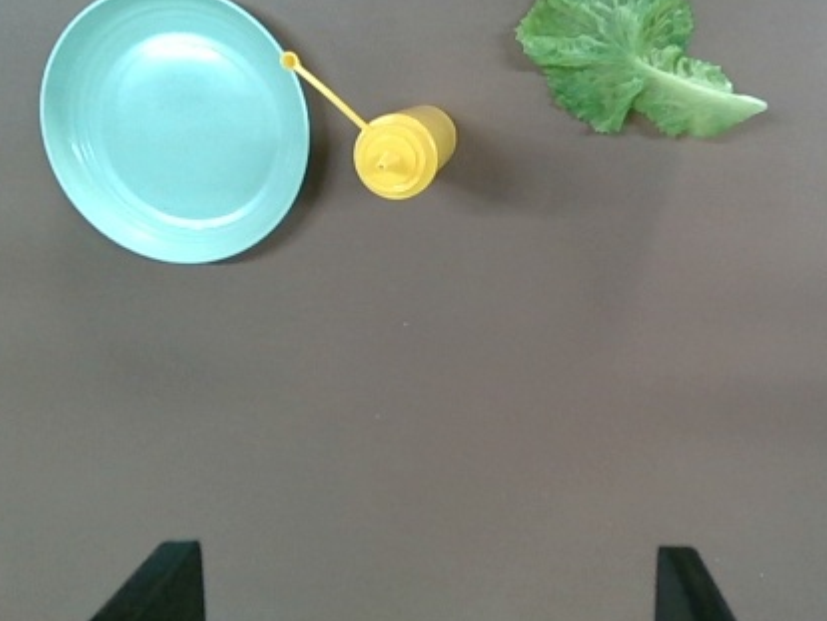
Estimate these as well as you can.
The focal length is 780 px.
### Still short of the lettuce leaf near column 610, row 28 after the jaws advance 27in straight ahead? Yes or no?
No

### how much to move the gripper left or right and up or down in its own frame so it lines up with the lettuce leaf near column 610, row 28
9.8cm to the right and 19.0cm up

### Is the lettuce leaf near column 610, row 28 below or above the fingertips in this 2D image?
Above

